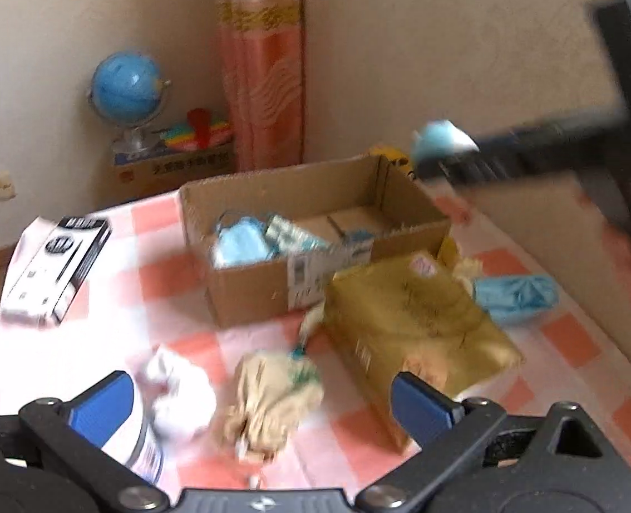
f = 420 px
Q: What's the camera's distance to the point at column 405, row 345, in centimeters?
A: 26 cm.
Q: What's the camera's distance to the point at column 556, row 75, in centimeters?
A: 35 cm.
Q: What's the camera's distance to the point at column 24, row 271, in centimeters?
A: 35 cm.
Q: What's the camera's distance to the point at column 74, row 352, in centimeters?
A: 31 cm.
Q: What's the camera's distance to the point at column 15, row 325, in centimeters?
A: 32 cm.
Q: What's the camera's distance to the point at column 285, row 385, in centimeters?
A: 28 cm.
